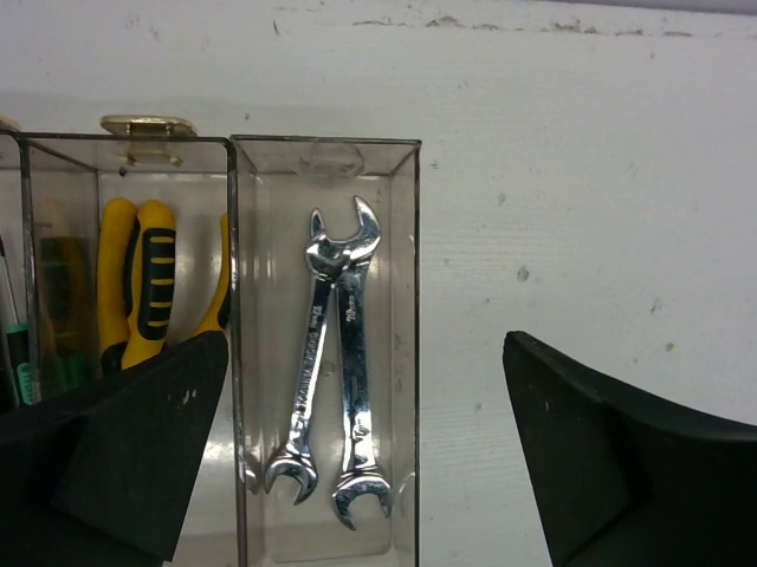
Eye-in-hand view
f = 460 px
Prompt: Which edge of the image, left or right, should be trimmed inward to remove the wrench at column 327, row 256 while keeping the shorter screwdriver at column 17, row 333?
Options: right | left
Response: right

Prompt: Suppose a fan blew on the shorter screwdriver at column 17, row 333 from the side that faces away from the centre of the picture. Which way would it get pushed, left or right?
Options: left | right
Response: right

